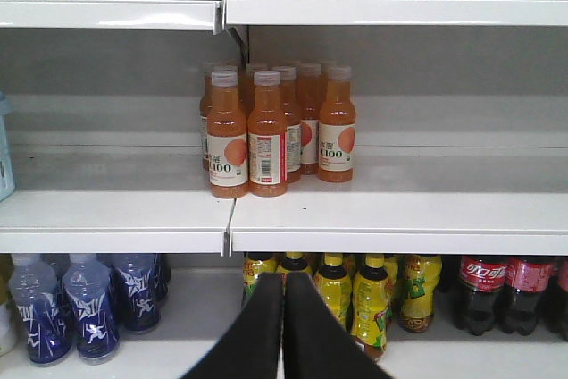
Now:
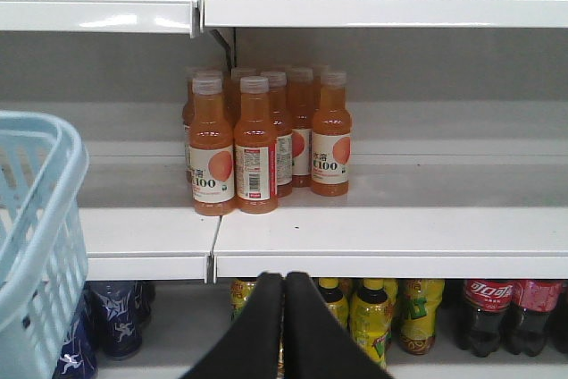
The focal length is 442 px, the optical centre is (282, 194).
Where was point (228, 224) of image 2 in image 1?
[241, 206]
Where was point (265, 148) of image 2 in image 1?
[276, 136]
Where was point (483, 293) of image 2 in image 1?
[478, 274]
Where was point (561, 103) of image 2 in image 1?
[554, 98]
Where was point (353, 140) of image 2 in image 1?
[357, 132]
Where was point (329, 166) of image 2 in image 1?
[335, 154]
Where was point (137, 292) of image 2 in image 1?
[156, 272]
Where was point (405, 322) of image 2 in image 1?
[404, 301]
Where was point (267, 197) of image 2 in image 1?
[277, 181]
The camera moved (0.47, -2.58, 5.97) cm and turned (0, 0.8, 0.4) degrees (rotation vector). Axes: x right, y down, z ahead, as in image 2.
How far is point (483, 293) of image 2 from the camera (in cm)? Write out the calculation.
Same point in image 1: (478, 274)
Lens distortion: small
With the camera's turn undone = (478, 274) rotated by (0, -0.8, -0.4) degrees = (471, 272)
Shift in y = 272 - 293 = -21 px
Pixels from centre = 272 - 194 = 78 px
Depth = (focal length · move down - pixels from centre · move ahead) / shift = (442 · (-2.58) - 78 · 5.97) / (-21) = (-1140.36 - 465.66) / (-21) = -1606.02 / (-21) = 76.5 cm
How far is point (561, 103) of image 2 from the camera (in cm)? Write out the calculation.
Same point in image 1: (554, 98)
Lens distortion: small
With the camera's turn undone = (554, 98) rotated by (0, -0.8, -0.4) degrees = (545, 97)
Shift in x = 545 - 561 = -16 px
Pixels from centre = 545 - 282 = 263 px
Depth = (focal length · move right - pixels from centre · move ahead) / shift = (442 · 0.47 - 263 · 5.97) / (-16) = (207.74 - 1570.11) / (-16) = -1362.37 / (-16) = 85.1 cm
